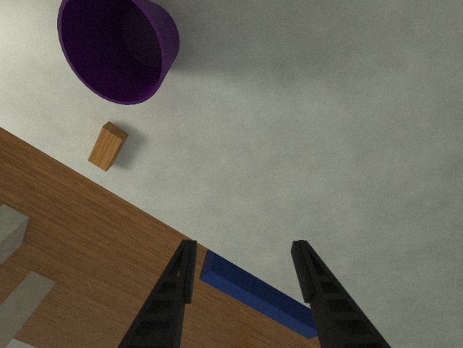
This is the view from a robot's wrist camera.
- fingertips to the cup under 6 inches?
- no
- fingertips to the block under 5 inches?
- no
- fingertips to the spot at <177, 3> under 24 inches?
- yes
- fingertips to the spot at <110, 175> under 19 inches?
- yes
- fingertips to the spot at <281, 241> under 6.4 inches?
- no
